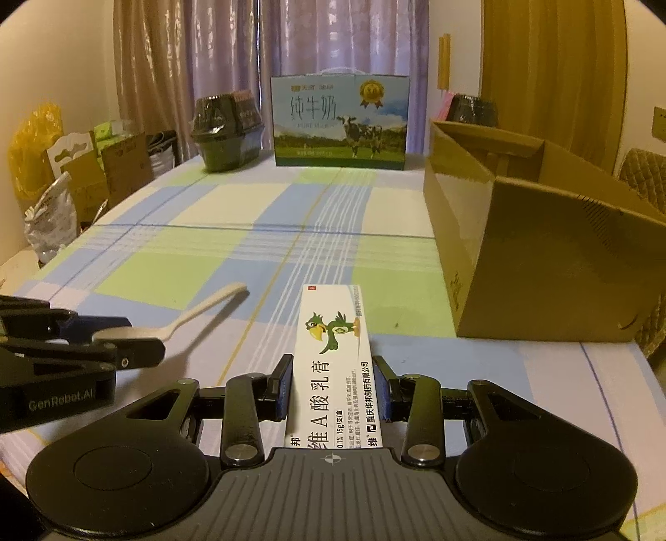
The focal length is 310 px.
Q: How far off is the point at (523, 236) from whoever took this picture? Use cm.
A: Depth: 17.3 centimetres.
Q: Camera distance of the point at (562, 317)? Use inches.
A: Roughly 7.9 inches.
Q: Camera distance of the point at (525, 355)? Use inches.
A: Estimated at 8.3 inches.
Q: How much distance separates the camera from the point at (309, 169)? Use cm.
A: About 59.8 centimetres from the camera.
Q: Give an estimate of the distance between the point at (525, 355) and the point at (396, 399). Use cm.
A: The distance is about 17.9 centimetres.
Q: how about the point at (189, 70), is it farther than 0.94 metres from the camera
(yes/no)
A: Yes.
